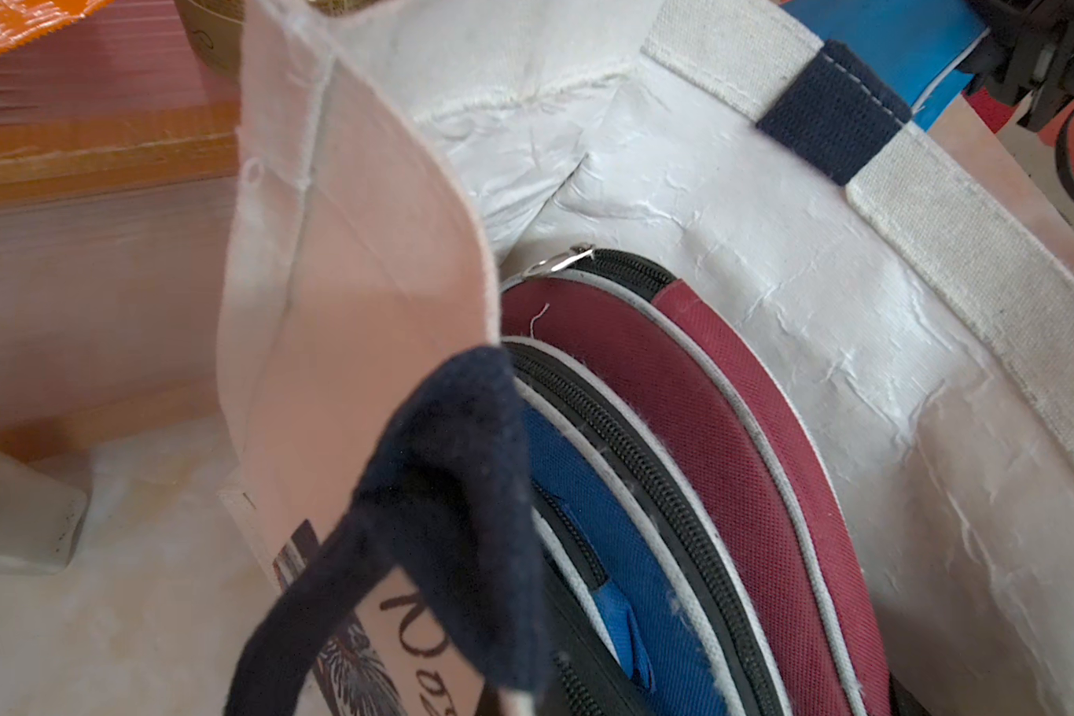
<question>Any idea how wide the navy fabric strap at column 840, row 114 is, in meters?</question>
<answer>0.034 m</answer>
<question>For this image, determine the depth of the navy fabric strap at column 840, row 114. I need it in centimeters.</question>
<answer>16.3 cm</answer>
